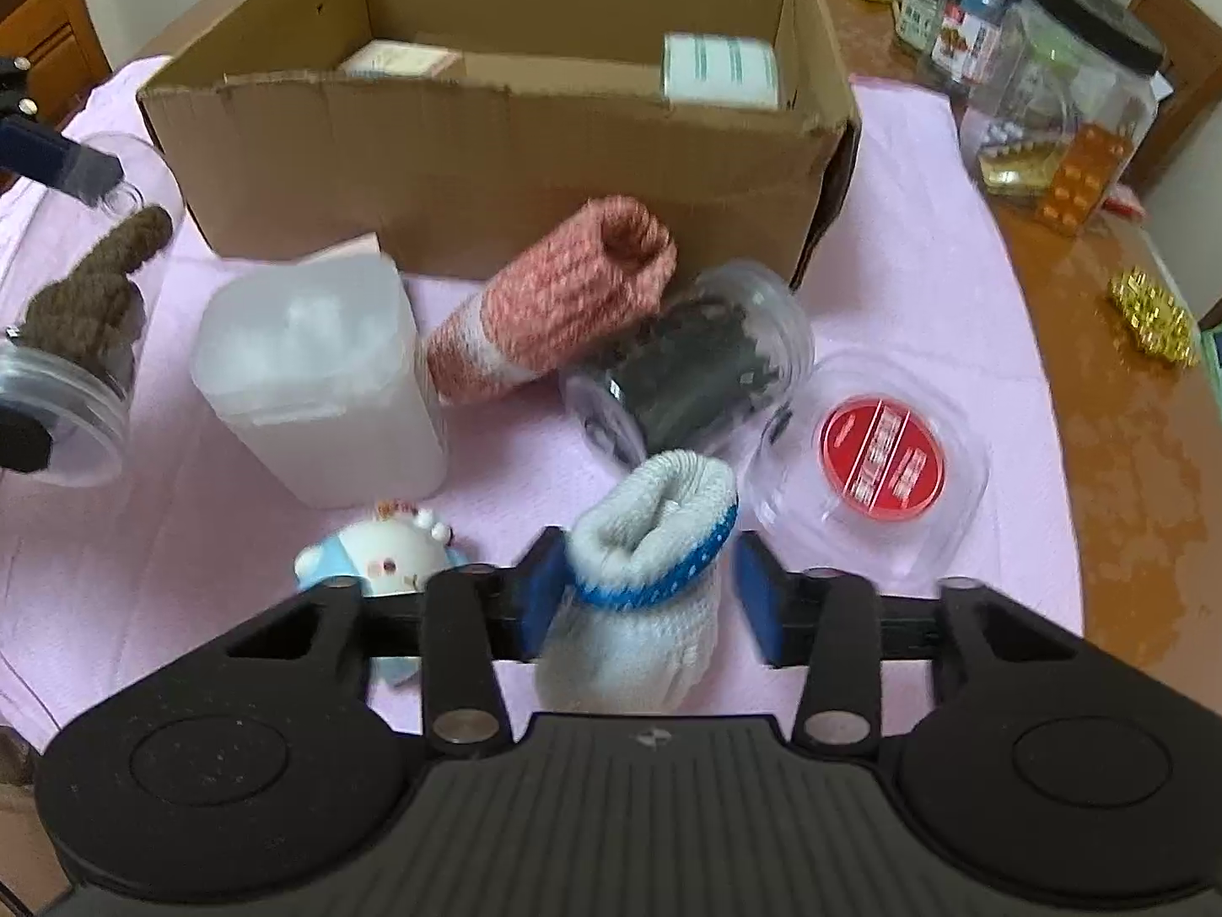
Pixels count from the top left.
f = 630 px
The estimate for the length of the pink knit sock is 0.10 m.
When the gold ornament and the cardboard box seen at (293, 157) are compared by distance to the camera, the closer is the cardboard box.
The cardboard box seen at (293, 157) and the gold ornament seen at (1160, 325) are 0.46 m apart.
